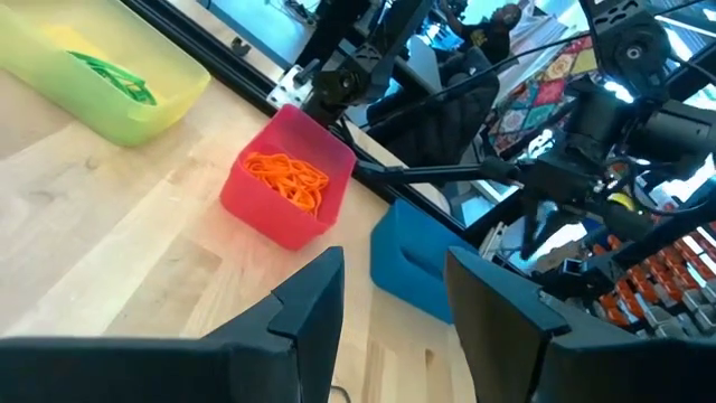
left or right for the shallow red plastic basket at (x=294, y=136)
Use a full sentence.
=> With respect to the fingers, the shallow red plastic basket is located on the left.
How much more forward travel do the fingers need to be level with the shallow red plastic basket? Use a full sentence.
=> Along where the gripper points, the separation between its tips and the shallow red plastic basket is 432 mm.
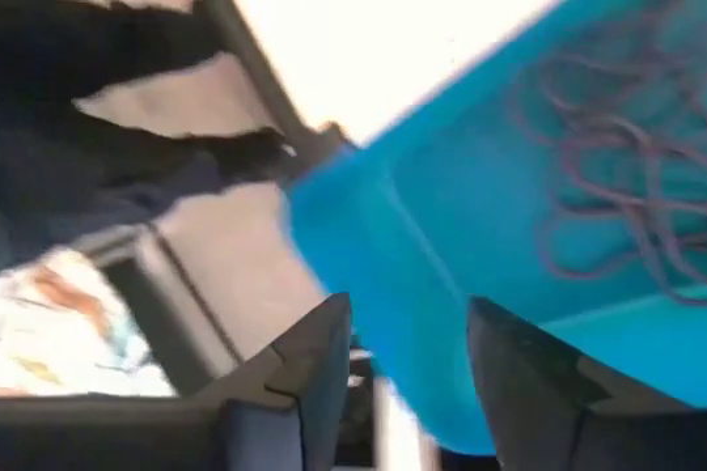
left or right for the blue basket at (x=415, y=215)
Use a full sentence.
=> With respect to the fingers, the blue basket is located on the right.
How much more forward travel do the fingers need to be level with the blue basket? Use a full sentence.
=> Along where the gripper points, the separation between its tips and the blue basket is 104 mm.
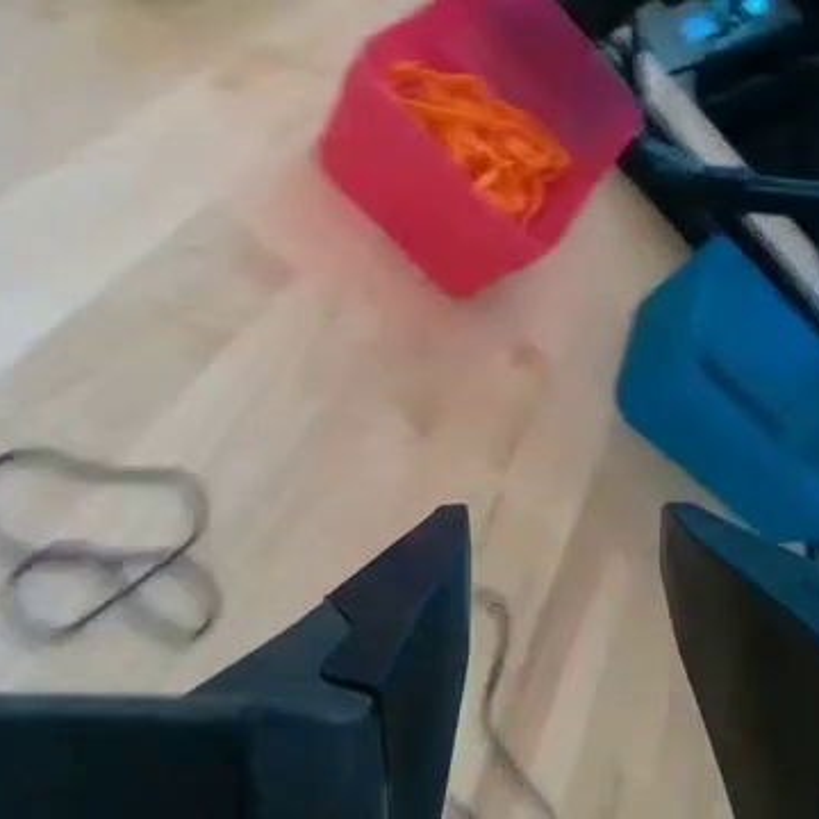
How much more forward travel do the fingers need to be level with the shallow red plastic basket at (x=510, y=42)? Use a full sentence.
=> Along where the gripper points, the separation between its tips and the shallow red plastic basket is 409 mm.
